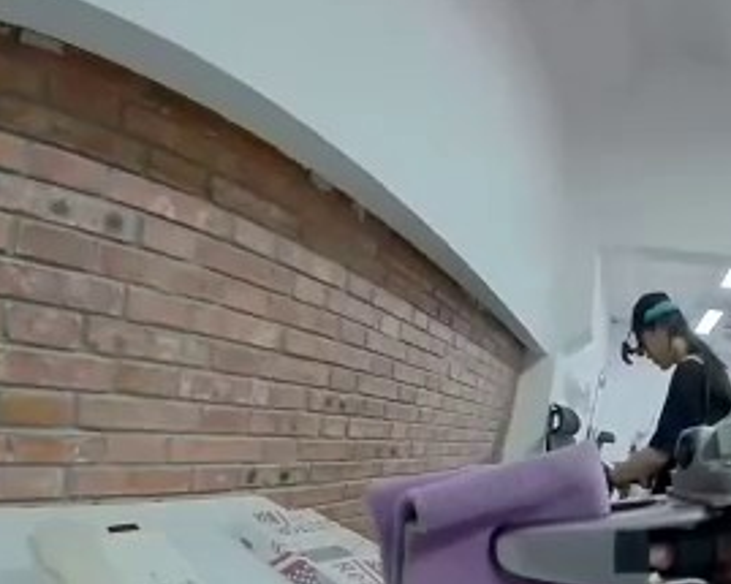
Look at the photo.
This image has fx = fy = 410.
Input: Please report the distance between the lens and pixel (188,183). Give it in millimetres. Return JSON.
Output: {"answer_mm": 672}
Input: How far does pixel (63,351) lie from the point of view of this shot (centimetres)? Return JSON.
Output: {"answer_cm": 46.5}
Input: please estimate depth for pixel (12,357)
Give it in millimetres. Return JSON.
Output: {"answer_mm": 400}
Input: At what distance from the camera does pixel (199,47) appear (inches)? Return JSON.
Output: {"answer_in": 21.3}
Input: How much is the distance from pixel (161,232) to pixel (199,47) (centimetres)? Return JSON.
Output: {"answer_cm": 28.2}
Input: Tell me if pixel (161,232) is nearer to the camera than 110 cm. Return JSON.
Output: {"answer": true}
